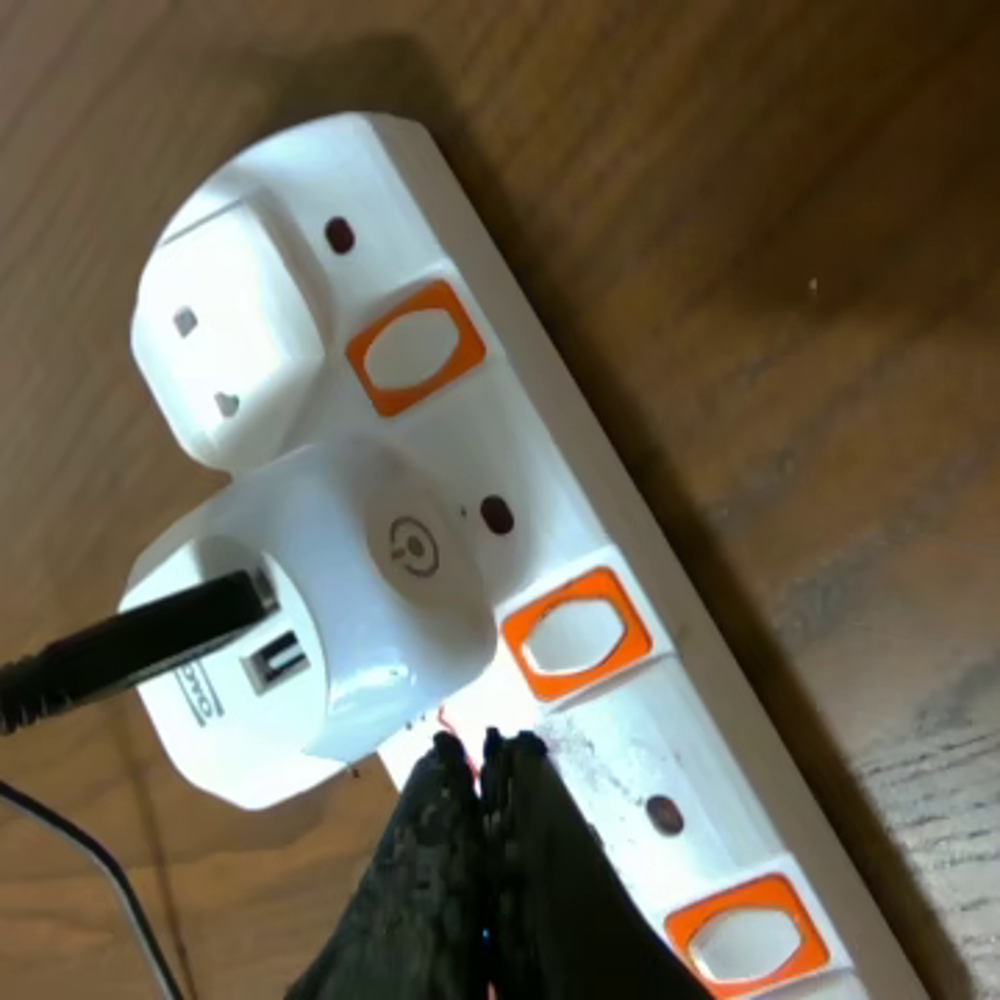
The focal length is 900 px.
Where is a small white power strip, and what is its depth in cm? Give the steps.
Position in the image: (340, 337)
Opposite edges: (210, 790), (657, 531)
Span in pixels = sqrt((657 - 210)^2 + (790 - 531)^2) = 517 px
Real span: about 8.7 cm
Distance from the camera = focal length * real span / span in pixels = 900 * 8.7 / 517 = 15.1 cm
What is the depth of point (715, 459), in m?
0.150
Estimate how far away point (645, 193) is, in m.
0.147
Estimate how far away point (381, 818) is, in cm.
21.6
